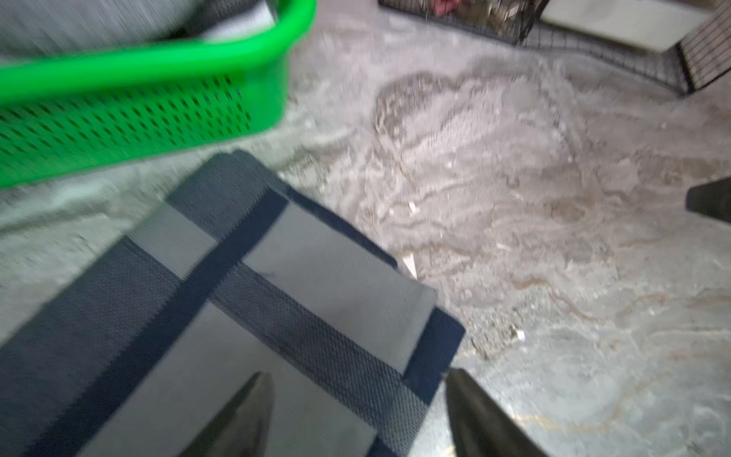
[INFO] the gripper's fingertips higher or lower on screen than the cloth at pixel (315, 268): lower
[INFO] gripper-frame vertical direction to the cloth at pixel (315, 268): down
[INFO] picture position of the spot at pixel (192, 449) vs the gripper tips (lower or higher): lower
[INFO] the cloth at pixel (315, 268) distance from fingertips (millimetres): 106
